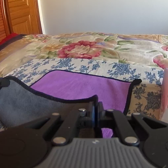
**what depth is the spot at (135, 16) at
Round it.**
49 inches

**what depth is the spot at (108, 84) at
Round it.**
13 inches

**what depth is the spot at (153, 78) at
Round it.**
13 inches

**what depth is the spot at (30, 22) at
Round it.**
63 inches

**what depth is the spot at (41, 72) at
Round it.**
18 inches

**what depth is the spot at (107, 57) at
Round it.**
22 inches

